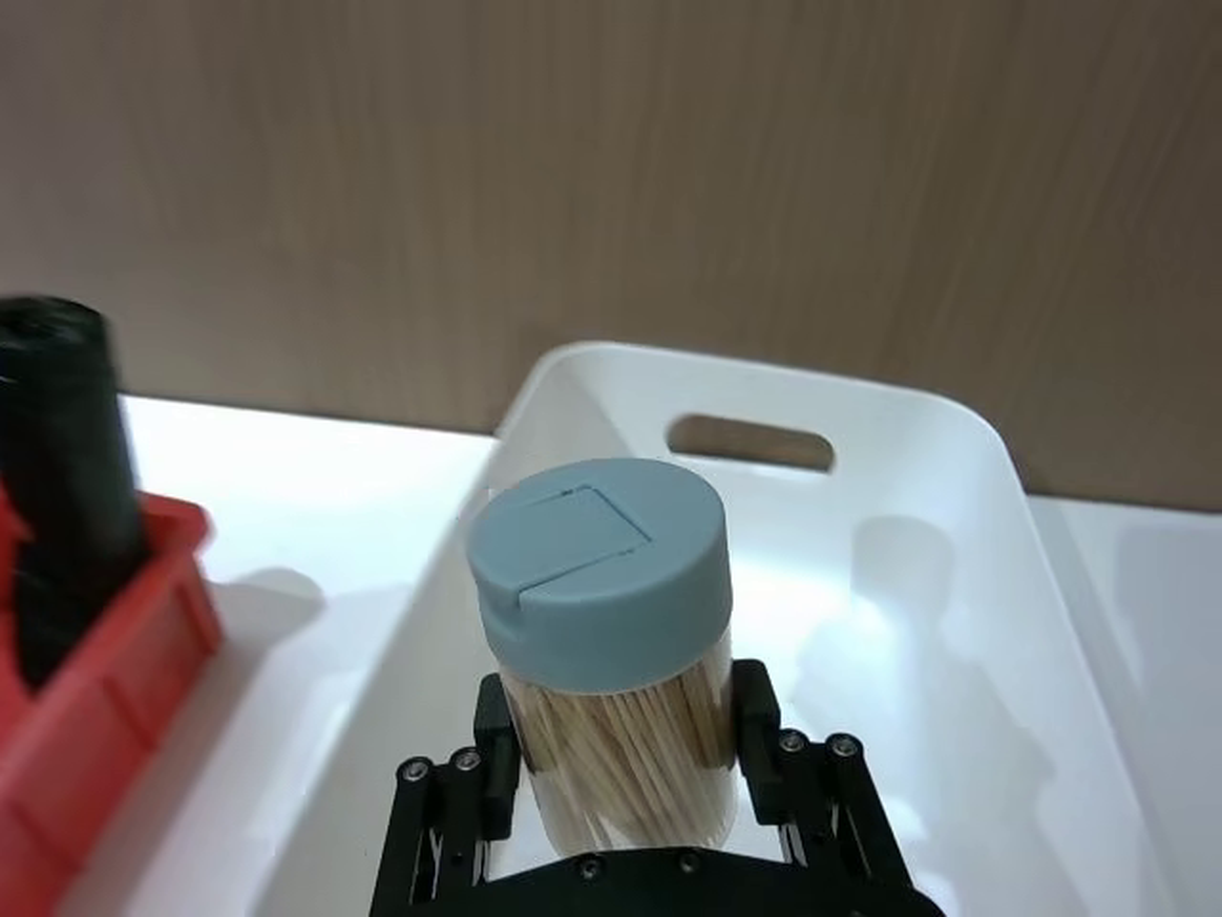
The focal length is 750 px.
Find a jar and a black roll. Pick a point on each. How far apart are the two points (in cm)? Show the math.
Jar: at (600, 558), depth ≈ 12.1 cm
Black roll: at (65, 467), depth ≈ 24.9 cm
Gap in the image plane ≈ 18.1 cm
Depth gap = 24.9 - 12.1 = 12.8 cm
Distance = sqrt(gap in the image plane^2 + depth gap^2) = sqrt(18.1^2 + 12.8^2) = 22.2 cm
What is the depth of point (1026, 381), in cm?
41.5
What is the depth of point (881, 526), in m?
0.36
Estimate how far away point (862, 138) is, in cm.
34.7
